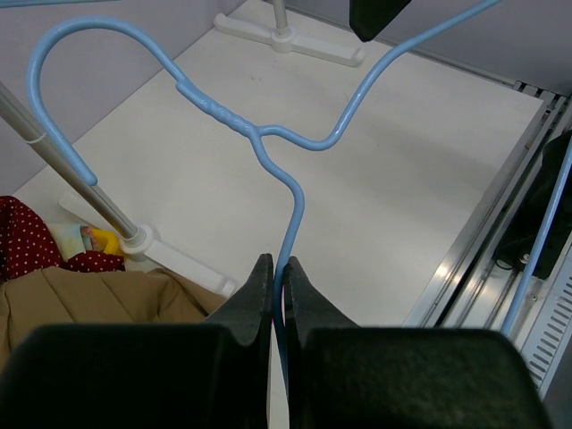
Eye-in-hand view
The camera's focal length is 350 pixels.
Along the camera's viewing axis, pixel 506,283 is 473 millimetres out.
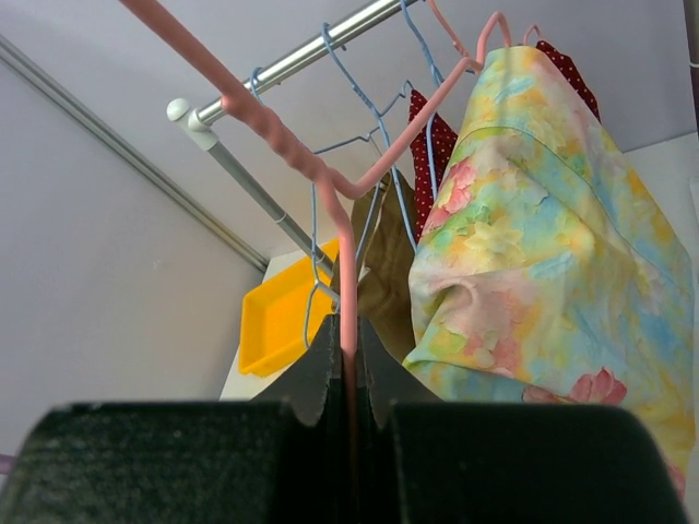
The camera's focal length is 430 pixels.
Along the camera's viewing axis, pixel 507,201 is 230 millimetres out.
